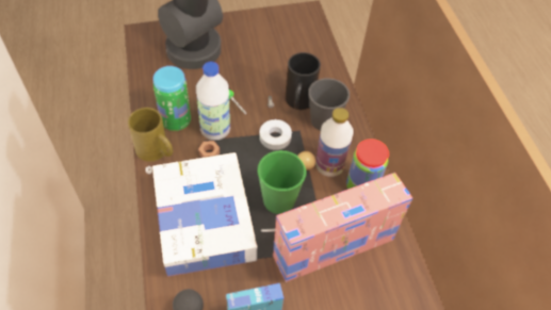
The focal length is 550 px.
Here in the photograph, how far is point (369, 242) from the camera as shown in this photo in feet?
3.444

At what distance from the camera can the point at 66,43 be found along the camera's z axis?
2668 millimetres

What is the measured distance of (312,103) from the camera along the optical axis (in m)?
1.180

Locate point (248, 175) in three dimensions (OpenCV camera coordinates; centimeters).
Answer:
(-5.7, 4.3, 116.9)

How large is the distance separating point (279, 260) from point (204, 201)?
7.21 inches

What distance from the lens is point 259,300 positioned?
0.939m

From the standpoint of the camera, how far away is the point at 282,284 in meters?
1.032

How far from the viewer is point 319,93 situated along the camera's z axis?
48.60 inches

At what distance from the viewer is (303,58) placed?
124.1 centimetres

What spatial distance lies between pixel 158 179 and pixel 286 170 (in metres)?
0.257

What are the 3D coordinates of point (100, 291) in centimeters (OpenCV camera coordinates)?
(-62.9, 49.1, 194.2)

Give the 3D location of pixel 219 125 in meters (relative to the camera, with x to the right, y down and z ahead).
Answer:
(-0.123, -0.065, 1.181)

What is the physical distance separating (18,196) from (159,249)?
51.9 cm

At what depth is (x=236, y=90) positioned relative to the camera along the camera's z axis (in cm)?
131.1

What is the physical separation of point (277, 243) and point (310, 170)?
0.784 ft

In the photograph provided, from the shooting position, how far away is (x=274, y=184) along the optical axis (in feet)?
3.740

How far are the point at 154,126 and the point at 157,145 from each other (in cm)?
6.0

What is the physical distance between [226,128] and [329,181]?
0.833ft
